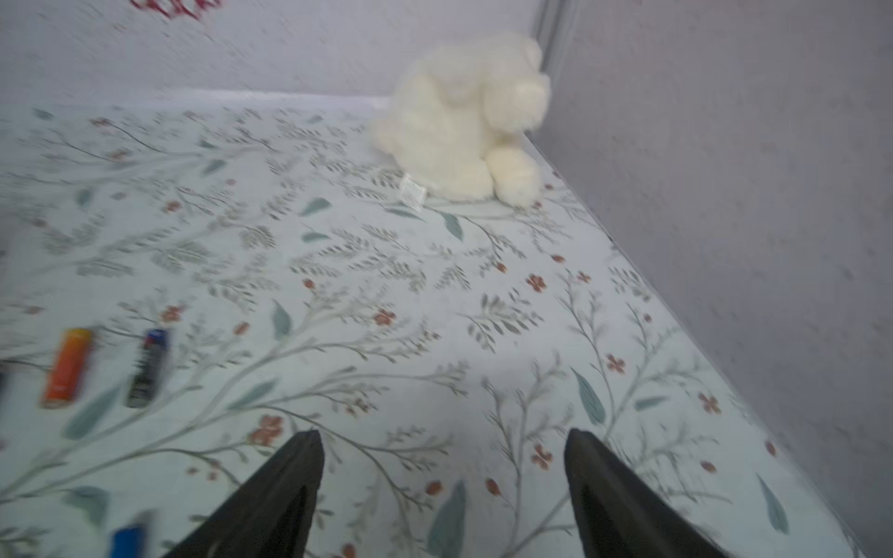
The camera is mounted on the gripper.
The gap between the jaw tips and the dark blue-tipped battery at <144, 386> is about 182 millimetres.
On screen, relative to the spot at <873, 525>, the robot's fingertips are higher.
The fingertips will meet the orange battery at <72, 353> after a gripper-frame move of 211 millimetres to the left, 29 millimetres down and 75 millimetres forward.
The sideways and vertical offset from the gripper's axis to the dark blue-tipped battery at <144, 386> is 165 millimetres to the left and 41 millimetres down.
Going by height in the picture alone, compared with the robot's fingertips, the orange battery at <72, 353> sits higher.
